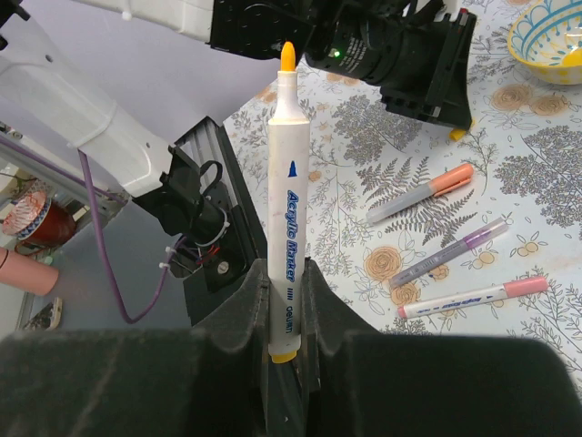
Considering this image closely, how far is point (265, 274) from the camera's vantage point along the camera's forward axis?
0.403ft

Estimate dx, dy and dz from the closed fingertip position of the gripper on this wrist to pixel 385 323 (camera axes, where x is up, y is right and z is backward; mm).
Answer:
(-79, 92, -196)

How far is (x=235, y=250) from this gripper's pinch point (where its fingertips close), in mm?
362

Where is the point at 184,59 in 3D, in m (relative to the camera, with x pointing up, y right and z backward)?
(0.300, -0.198, -0.654)

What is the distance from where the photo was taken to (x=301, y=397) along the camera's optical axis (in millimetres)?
353

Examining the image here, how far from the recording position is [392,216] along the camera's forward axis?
1.312ft

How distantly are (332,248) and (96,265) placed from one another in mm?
518

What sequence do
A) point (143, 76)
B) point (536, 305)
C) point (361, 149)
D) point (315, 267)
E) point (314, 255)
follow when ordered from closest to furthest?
point (315, 267) < point (536, 305) < point (314, 255) < point (361, 149) < point (143, 76)

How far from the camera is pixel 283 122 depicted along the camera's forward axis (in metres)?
0.098

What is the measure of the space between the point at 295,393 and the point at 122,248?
473 millimetres

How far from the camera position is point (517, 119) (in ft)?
1.241

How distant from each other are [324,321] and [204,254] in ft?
1.521

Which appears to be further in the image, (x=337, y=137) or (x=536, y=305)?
(x=337, y=137)

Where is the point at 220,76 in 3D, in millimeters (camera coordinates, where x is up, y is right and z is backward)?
(286, -138, -695)

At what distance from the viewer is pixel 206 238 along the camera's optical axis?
1.666 feet

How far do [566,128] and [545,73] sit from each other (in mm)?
58

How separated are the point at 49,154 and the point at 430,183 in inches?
27.26

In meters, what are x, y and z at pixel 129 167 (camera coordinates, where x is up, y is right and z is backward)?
(0.060, -0.177, -0.390)

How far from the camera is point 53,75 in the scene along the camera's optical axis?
31.6 centimetres

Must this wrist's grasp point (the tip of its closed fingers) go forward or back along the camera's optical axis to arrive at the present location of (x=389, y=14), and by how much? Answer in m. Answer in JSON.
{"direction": "forward", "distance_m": 0.128}

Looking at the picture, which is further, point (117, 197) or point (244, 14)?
point (117, 197)

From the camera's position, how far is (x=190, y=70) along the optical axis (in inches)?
26.38

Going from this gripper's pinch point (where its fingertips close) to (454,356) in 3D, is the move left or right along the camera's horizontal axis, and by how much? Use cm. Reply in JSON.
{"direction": "right", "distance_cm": 1.7}

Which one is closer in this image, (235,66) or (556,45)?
(556,45)

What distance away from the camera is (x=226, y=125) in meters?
0.699

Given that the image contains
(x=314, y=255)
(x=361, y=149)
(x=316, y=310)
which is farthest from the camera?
(x=361, y=149)

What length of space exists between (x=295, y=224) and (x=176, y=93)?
0.672 metres
